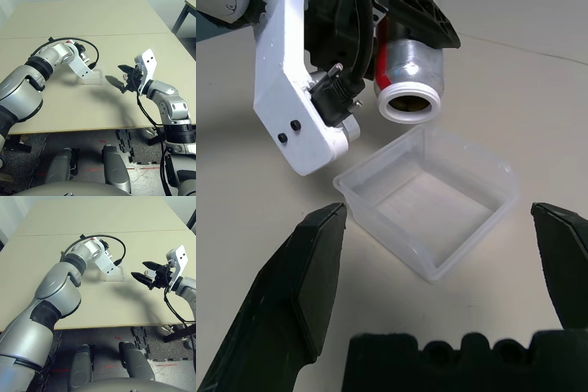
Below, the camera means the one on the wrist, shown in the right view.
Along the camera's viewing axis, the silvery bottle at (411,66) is 22.6 cm out.
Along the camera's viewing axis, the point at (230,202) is 32.9 cm out.
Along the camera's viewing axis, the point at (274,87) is 18.5 cm out.
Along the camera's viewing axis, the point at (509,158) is 31.2 cm out.
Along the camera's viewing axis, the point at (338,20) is 21.0 cm out.
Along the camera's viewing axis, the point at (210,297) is 25.3 cm out.
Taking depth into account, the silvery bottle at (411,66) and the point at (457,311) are 17.3 cm apart.
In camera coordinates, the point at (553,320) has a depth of 20.2 cm.
